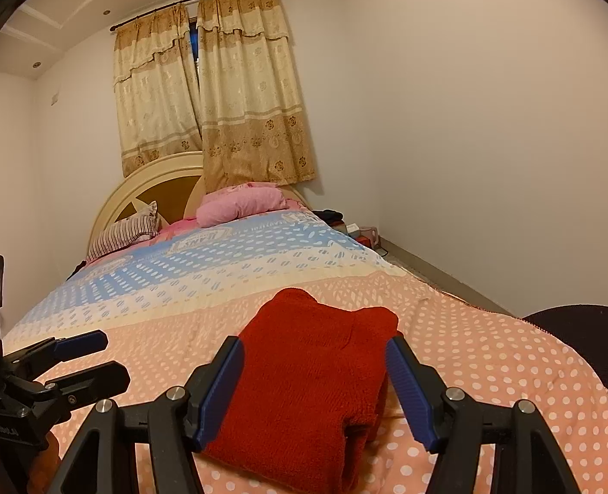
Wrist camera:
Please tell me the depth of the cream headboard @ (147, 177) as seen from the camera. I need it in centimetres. 177.7 cm
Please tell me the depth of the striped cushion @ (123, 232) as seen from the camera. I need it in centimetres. 157.8 cm
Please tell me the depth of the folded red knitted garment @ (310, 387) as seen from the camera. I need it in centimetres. 21.4 cm
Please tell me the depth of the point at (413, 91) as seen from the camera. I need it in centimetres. 130.8 cm
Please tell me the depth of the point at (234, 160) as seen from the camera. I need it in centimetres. 187.9 cm
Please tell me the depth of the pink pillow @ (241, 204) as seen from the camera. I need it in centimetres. 152.1 cm
